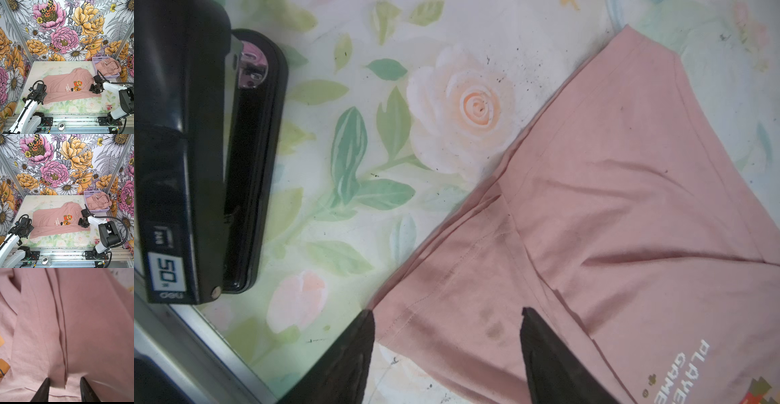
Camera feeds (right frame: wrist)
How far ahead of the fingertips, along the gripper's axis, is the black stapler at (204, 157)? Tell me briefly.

1.8 inches more.

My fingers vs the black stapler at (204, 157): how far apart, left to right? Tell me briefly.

Around 4.6 inches to the left.

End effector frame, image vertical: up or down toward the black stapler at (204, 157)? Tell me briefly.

That's a move up.

